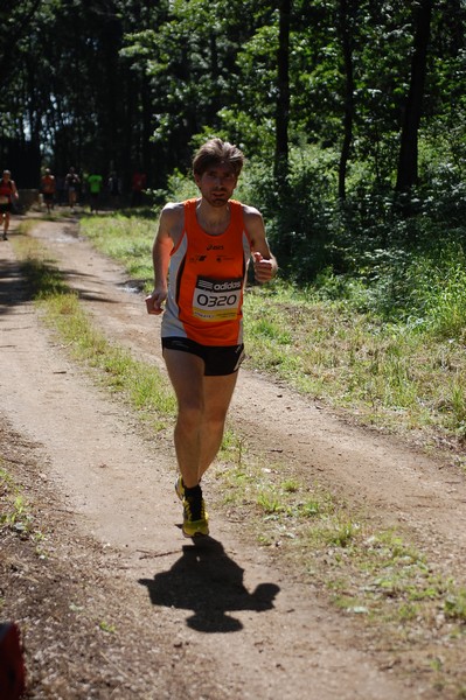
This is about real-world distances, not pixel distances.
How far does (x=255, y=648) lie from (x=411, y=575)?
3.09 feet

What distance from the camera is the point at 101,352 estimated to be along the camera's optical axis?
1045 cm

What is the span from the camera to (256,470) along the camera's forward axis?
6.37 m

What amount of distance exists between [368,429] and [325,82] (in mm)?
13830

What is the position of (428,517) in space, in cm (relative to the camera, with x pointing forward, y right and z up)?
(540, 113, -97)

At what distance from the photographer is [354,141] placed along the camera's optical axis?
64.0 ft

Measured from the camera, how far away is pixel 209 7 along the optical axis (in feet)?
83.5

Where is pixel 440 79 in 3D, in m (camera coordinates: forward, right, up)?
(19.28, 4.28, 5.57)

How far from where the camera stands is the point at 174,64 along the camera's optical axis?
32.6 metres

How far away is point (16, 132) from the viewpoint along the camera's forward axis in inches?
2339

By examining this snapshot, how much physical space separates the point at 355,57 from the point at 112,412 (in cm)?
1380

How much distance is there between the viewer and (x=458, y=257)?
12273 millimetres

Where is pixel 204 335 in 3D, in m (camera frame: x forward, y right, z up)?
(4.96, -0.15, 0.08)

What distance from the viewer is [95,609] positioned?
13.9 ft

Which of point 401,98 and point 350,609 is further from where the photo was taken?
point 401,98

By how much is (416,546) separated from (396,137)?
15547 mm

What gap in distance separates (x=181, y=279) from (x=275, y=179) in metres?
15.9

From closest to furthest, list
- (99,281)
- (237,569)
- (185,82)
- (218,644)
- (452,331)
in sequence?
(218,644)
(237,569)
(452,331)
(99,281)
(185,82)

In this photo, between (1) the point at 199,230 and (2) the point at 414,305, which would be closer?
(1) the point at 199,230

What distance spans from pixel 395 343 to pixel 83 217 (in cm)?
2801

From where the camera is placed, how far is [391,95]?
63.2 feet

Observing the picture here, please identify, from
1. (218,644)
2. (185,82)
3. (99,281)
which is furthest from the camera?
(185,82)

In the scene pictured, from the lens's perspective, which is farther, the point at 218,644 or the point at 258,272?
the point at 258,272
